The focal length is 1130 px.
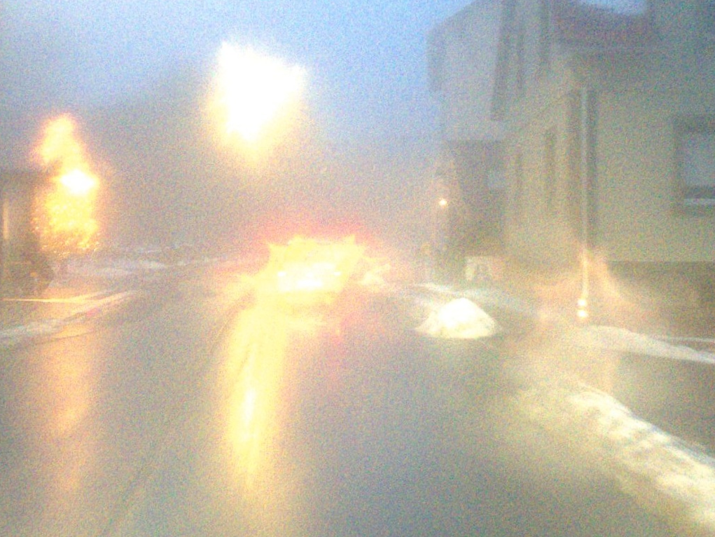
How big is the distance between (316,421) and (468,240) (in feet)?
66.1

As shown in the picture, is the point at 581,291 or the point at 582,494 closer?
the point at 582,494

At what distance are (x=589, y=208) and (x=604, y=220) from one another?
38cm

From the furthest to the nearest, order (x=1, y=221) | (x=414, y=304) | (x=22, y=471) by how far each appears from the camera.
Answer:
(x=414, y=304) > (x=1, y=221) > (x=22, y=471)

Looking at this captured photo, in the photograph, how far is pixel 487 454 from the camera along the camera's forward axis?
7901mm

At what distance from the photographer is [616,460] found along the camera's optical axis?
7.54 metres

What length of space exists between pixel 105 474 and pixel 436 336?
10.6 metres

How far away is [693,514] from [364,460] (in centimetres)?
239

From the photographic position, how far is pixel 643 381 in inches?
465

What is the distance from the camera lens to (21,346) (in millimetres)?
15579

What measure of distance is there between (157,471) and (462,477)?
2.01m

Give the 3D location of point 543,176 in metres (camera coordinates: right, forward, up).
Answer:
(3.79, 22.93, 1.79)

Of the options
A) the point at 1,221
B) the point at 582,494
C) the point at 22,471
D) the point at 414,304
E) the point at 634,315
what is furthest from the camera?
the point at 414,304

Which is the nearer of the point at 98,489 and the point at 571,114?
the point at 98,489

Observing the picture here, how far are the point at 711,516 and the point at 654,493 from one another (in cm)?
59

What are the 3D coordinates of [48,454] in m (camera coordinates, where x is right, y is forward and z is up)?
(-2.14, 7.93, -1.23)

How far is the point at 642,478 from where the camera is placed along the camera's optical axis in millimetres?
6961

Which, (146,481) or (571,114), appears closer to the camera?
(146,481)

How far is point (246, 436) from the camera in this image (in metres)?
8.80

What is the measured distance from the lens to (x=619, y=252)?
63.6ft

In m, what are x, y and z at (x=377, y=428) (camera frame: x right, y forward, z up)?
(0.16, 8.91, -1.20)

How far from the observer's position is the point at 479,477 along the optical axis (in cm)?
725

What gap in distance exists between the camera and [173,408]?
10220mm
